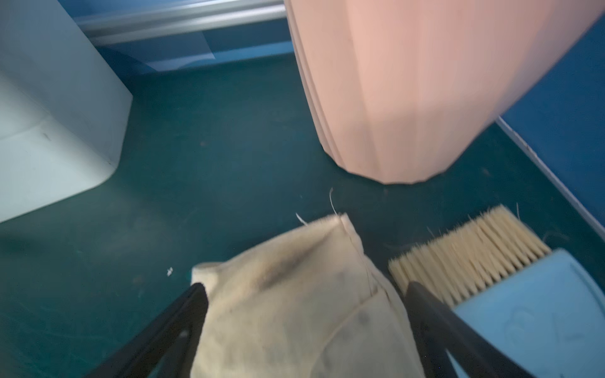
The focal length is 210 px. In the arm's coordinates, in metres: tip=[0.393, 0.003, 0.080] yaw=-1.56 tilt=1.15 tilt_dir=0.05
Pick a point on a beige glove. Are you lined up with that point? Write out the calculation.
Beige glove: at (288, 294)
Going straight down, the gripper lands at: (312, 323)
Error right in the image ≈ -0.017 m
Error up in the image ≈ 0.017 m
Image right, in the arm's axes = (cos(yaw), sin(yaw)) = (cos(-1.56), sin(-1.56)) = (0.011, -1.000)
Image up, in the arm's axes = (-sin(yaw), cos(yaw)) = (1.000, 0.011)
Move = error right × image right + error up × image up = -0.017 × (0.011, -1.000) + 0.017 × (1.000, 0.011) = (0.017, 0.017) m
Goal = tip + move = (0.393, 0.003) + (0.017, 0.017) = (0.410, 0.020) m
Length of the move = √(0.017² + 0.017²) = 0.024 m
Lined up (within 0.02 m)? 0.024 ≥ 0.02, so no
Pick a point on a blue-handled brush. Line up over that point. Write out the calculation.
Blue-handled brush: at (474, 249)
Going straight down, the gripper lands at: (312, 323)
Error right in the image ≈ 0.128 m
Error up in the image ≈ 0.047 m
Image right, in the arm's axes = (cos(yaw), sin(yaw)) = (cos(-1.56), sin(-1.56)) = (0.011, -1.000)
Image up, in the arm's axes = (-sin(yaw), cos(yaw)) = (1.000, 0.011)
Move = error right × image right + error up × image up = 0.128 × (0.011, -1.000) + 0.047 × (1.000, 0.011) = (0.048, -0.127) m
Goal = tip + move = (0.393, 0.003) + (0.048, -0.127) = (0.441, -0.124) m
Length of the move = √(0.048² + (-0.127)²) = 0.136 m
Lined up before moving (within 0.02 m)? 0.136 ≥ 0.02, so no
